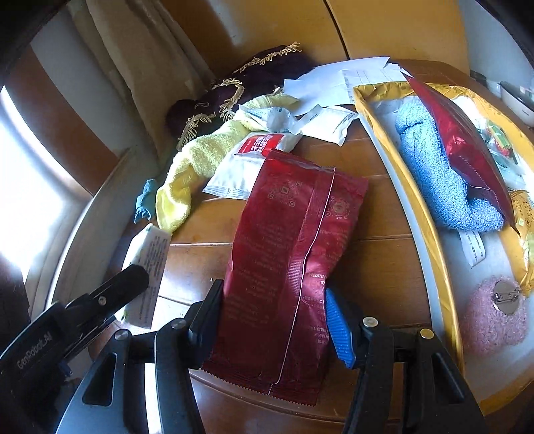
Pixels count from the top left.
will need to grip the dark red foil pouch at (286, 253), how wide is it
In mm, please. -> 55 mm
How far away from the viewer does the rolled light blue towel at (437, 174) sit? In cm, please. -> 9.5 cm
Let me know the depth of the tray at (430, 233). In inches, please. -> 3.2 in
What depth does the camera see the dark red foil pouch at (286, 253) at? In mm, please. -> 114 mm
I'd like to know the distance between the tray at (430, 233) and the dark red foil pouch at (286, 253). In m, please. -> 0.079 m
